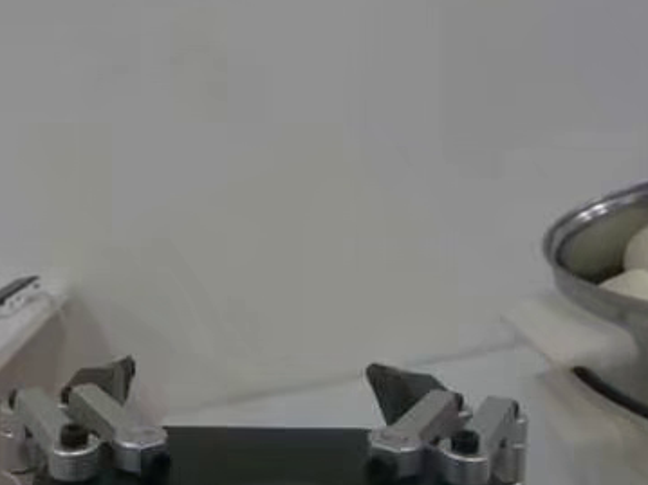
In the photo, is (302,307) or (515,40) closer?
(515,40)

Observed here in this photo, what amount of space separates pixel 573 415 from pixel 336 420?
32.1 cm

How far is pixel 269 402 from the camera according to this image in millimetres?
746

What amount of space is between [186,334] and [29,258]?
0.23 m

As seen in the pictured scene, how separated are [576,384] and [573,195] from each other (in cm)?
35.7

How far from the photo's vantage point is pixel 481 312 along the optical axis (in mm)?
755

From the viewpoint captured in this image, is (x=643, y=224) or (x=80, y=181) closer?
(x=643, y=224)

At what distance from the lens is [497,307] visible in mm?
754

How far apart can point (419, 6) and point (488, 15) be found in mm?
75

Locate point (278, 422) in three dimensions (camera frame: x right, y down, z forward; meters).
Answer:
(-0.055, 0.210, 0.699)

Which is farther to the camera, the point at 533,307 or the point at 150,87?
the point at 150,87

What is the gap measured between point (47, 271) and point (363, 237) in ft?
1.32

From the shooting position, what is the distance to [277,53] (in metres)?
0.68

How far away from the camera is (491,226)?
0.73 metres

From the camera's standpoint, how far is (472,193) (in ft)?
2.37

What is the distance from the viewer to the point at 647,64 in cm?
69.7

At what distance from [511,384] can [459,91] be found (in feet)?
1.08

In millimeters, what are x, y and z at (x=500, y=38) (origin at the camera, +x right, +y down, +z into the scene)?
(191, -225, 683)

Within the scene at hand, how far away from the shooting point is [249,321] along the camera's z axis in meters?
0.75

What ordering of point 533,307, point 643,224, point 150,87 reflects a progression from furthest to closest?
point 150,87 → point 643,224 → point 533,307

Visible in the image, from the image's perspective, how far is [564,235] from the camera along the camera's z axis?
48.9 centimetres

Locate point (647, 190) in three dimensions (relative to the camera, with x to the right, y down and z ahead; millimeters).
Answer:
(257, -43, 523)

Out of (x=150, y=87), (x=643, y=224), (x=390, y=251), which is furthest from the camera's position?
(x=390, y=251)
